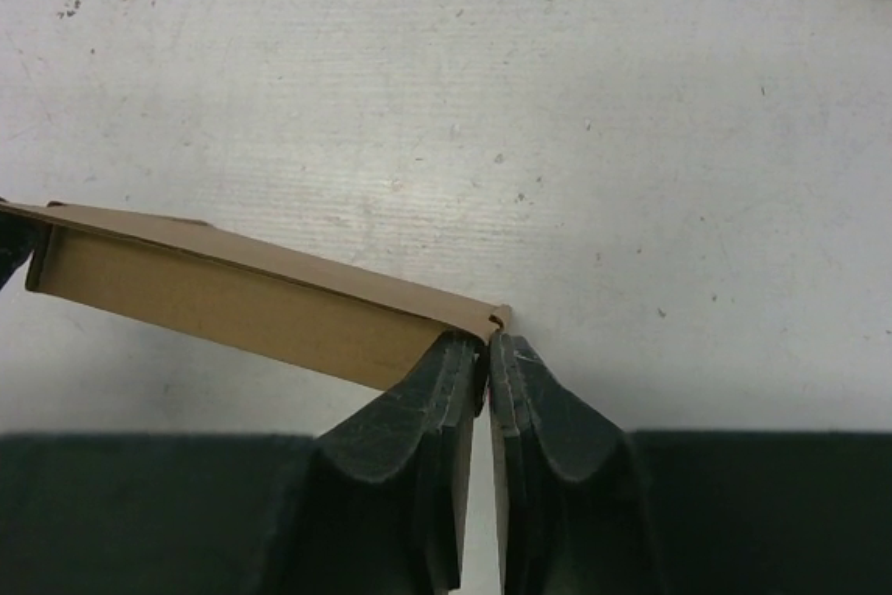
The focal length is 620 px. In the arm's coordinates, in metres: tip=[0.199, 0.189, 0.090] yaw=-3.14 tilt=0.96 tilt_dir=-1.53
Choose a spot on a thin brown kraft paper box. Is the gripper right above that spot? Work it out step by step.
Thin brown kraft paper box: pixel (354, 324)
Where the gripper would land: (472, 322)
Error right in the image ≈ -0.030 m
Error up in the image ≈ -0.001 m
Image right, in the arm's axes = (cos(yaw), sin(yaw)) = (cos(-3.14), sin(-3.14)) = (-1.000, -0.002)
Image up, in the arm's axes = (-sin(yaw), cos(yaw)) = (0.002, -1.000)
Move = error right × image right + error up × image up = -0.030 × (-1.000, -0.002) + (-0.001) × (0.002, -1.000) = (0.030, 0.001) m
Target = tip + move = (0.199, 0.189) + (0.030, 0.001) = (0.229, 0.190) m
Distance to move = √(0.030² + 0.001²) = 0.030 m
Lined up (within 0.02 m)? 0.030 ≥ 0.02, so no
